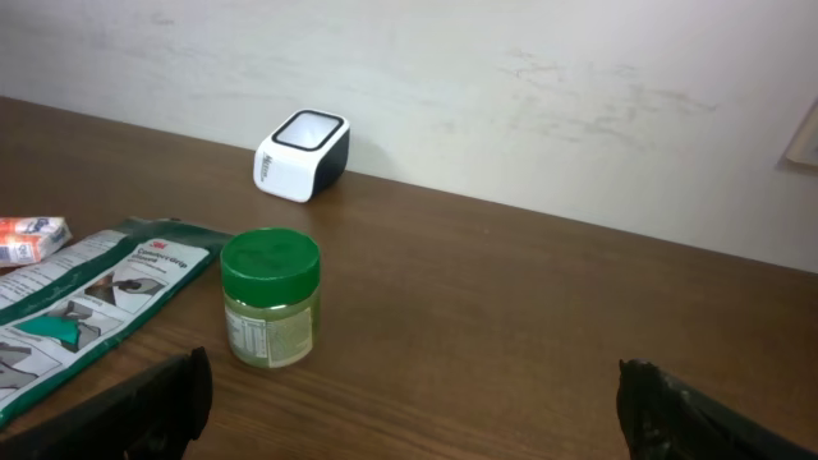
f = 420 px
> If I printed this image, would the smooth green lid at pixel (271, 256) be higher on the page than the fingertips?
Yep.
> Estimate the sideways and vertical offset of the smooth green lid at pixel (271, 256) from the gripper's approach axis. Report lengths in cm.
Go 9.2 centimetres to the left and 6.2 centimetres down.
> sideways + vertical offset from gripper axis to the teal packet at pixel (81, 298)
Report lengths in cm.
In the gripper frame, pointing the fingers straight at the teal packet at pixel (81, 298) calls for a shift of 24.9 centimetres to the left and 10.8 centimetres down.
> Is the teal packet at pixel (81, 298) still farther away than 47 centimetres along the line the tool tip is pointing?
Nope
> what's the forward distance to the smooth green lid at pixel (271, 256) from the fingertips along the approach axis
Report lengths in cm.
17.5 centimetres ahead.
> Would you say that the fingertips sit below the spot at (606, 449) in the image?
Nope.
